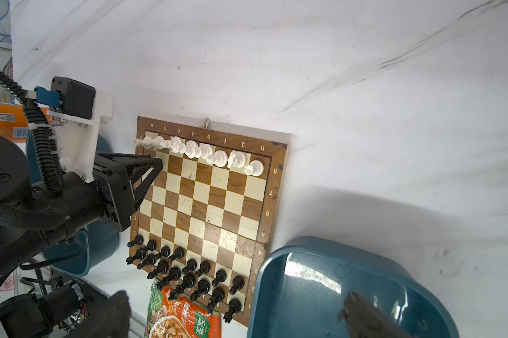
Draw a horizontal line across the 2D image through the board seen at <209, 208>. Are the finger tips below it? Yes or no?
Yes
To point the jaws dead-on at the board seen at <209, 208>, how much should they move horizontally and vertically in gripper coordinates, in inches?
1.4 left, then 3.4 down
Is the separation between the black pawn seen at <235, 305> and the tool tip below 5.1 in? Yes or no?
No
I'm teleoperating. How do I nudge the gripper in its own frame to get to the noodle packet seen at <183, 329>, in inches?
3.4 left, then 11.4 down, then 6.3 forward
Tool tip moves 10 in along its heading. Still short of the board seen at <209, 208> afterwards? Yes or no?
No
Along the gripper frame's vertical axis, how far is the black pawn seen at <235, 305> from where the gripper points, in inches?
7.5 down
